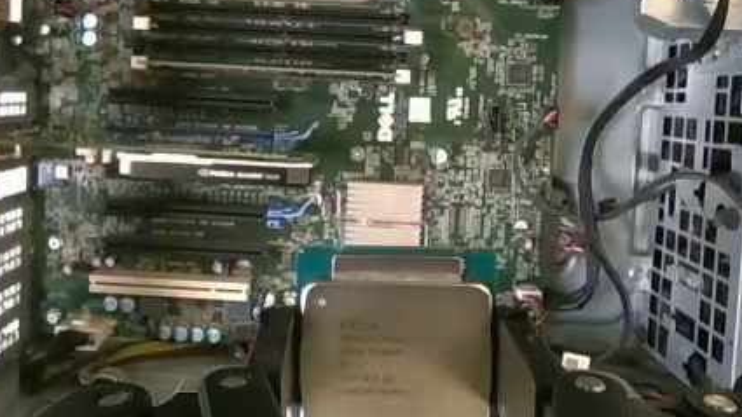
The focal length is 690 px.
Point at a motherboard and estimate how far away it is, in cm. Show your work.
Pixel: (288, 25)
Opposite edges: (15, 41), (556, 65)
Apparent size = √((556 - 15)² + (65 - 41)²) = 542 px
Physical size ≈ 29.7 cm
Distance = focal length × physical size / apparent size = 690 × 29.7 / 542 = 37.8 cm
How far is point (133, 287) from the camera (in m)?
0.372
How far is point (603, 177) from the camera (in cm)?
39.8
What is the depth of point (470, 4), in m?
0.379
